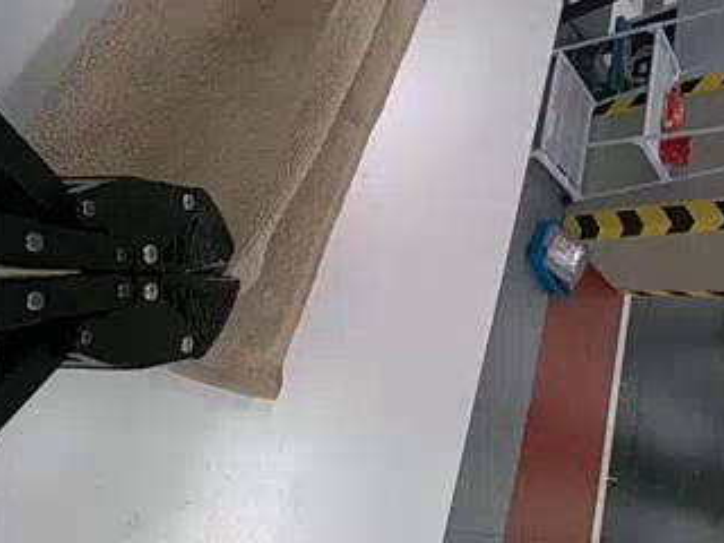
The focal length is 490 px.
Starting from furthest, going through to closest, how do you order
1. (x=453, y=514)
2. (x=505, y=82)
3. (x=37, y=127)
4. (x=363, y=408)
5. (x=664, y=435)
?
(x=664, y=435) > (x=453, y=514) > (x=505, y=82) > (x=363, y=408) > (x=37, y=127)

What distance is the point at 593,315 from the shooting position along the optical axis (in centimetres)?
243.9

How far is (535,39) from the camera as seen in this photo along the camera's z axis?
1.698 ft

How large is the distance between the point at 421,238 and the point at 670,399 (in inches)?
143.00

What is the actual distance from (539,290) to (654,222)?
0.541 metres

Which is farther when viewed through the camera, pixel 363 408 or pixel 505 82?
pixel 505 82

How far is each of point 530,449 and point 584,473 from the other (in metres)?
0.563

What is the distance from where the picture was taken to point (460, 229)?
16.65 inches

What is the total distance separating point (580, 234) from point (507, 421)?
91.9cm

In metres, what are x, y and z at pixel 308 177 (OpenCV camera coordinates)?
(-0.033, -0.060, 0.318)

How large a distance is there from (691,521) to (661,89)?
3292mm

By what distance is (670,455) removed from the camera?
3180 millimetres

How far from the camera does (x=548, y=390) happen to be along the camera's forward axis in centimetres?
210.3

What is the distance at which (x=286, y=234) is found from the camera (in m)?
0.305

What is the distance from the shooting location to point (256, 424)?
0.297 m

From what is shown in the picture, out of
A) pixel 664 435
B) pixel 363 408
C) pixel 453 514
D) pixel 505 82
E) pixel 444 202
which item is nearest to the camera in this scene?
pixel 363 408

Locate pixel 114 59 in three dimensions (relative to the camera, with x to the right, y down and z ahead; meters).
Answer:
(-0.122, -0.105, 0.251)

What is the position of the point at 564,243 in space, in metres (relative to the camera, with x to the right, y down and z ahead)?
(0.857, -0.120, 2.013)

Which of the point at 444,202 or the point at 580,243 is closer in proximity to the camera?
the point at 444,202

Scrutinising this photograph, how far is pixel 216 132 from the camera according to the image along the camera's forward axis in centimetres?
27.2

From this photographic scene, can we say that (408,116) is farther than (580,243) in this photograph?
No

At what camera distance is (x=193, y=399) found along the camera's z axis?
0.901 feet

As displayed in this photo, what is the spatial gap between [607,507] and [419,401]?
106.41 inches
